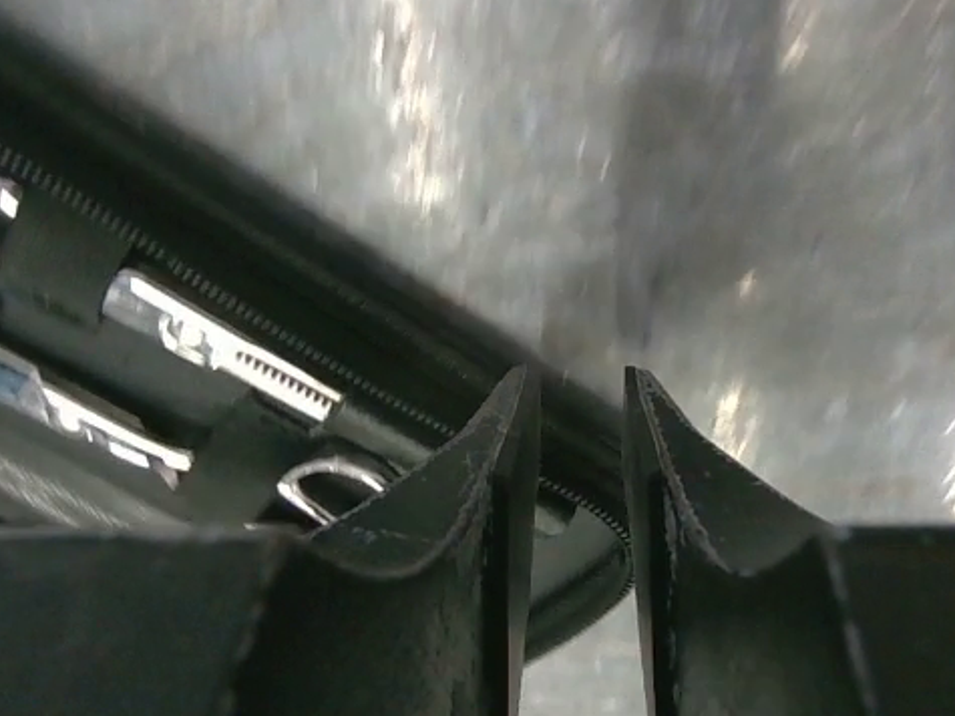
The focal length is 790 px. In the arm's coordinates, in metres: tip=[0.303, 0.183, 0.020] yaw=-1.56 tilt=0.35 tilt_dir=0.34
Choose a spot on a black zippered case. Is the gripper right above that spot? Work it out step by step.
Black zippered case: at (123, 194)
Where the gripper would land: (587, 352)
Offset right in the image ≈ -0.083 m
Offset up in the image ≈ 0.036 m
Image right, in the arm's axes = (cos(yaw), sin(yaw)) = (cos(-1.56), sin(-1.56)) = (0.011, -1.000)
Image up, in the arm's axes = (-sin(yaw), cos(yaw)) = (1.000, 0.011)
Move = offset right * image right + offset up * image up = -0.083 * (0.011, -1.000) + 0.036 * (1.000, 0.011) = (0.035, 0.083) m
New position = tip + move = (0.303, 0.183) + (0.035, 0.083) = (0.338, 0.266) m
Distance to move = sqrt(0.035^2 + 0.083^2) = 0.090 m
Lined up (within 0.02 m)? 0.090 >= 0.02, so no
